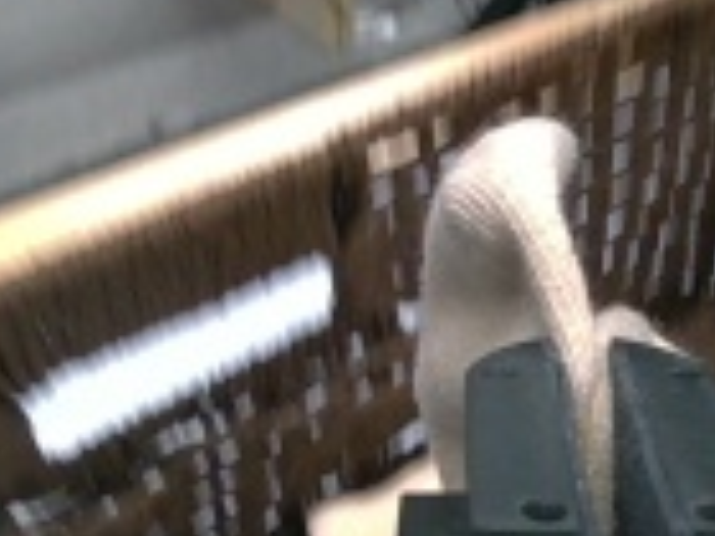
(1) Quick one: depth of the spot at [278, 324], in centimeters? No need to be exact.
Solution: 26 cm.
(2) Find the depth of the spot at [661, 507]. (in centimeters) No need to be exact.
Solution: 8 cm.
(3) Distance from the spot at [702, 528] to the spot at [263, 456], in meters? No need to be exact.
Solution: 0.20 m.
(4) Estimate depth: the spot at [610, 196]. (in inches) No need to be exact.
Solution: 12 in.
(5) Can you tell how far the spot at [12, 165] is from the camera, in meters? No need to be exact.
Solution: 1.53 m.
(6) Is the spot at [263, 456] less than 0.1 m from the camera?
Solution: No.
